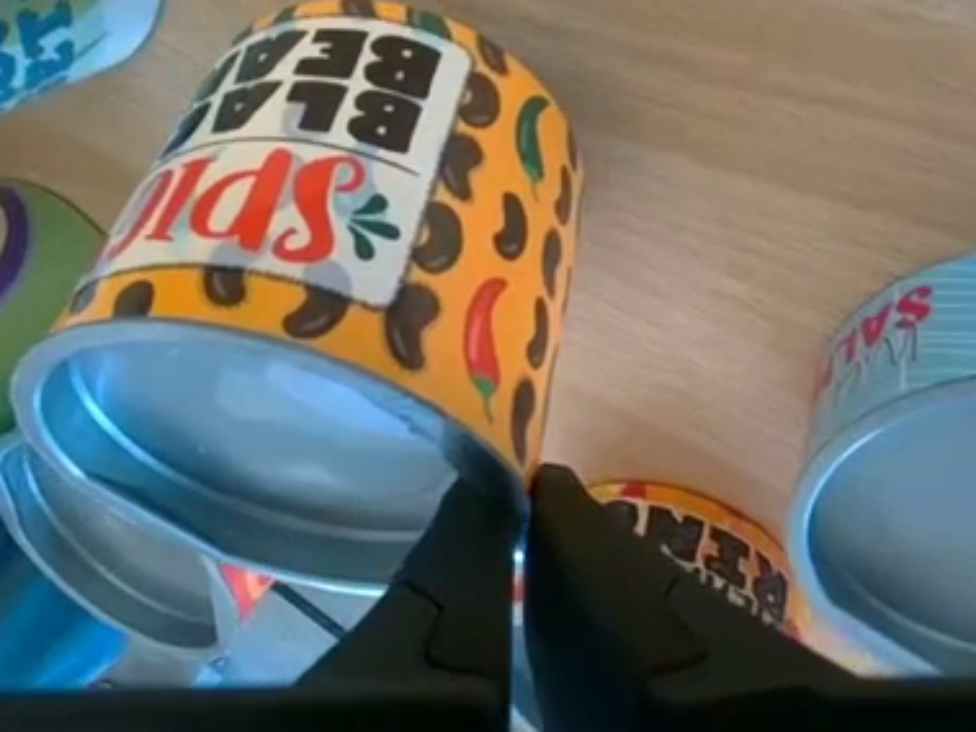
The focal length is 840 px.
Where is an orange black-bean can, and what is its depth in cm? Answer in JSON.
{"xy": [351, 184], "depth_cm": 9.4}
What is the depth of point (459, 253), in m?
0.096
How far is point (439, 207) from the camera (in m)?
0.097
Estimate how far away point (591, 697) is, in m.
0.070
